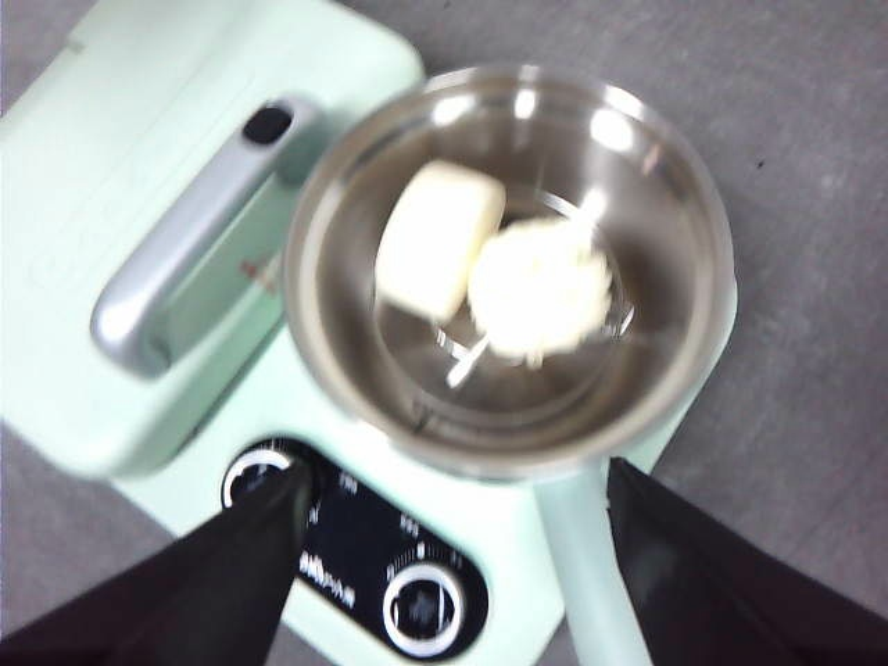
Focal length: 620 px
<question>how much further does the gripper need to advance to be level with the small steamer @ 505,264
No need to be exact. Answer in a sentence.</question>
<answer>In the pointing direction, the distance still to close between the jaws and the small steamer @ 505,264 is 12 cm.</answer>
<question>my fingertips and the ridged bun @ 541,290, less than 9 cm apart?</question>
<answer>No.</answer>
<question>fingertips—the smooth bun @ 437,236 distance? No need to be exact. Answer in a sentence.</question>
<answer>The smooth bun @ 437,236 lies roughly 13 cm from the fingertips.</answer>
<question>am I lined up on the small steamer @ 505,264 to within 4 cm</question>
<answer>Yes.</answer>
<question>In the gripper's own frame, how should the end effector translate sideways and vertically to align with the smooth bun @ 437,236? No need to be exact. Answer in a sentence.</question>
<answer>In the end effector's frame, pointing the fingers straight at the smooth bun @ 437,236 calls for a shift of 1 cm left and 2 cm up.</answer>
